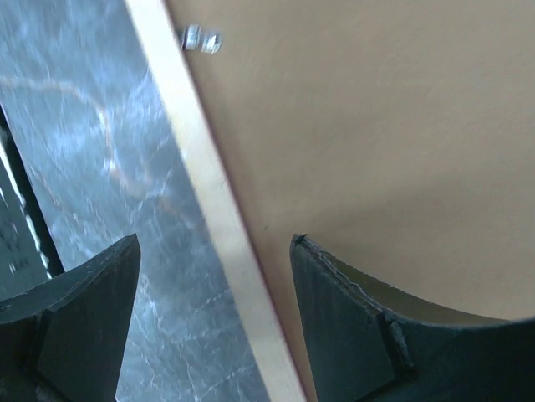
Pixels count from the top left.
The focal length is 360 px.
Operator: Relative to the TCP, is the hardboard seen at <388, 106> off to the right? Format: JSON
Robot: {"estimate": true}
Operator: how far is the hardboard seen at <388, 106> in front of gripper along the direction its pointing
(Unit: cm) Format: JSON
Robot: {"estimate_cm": 5.8}
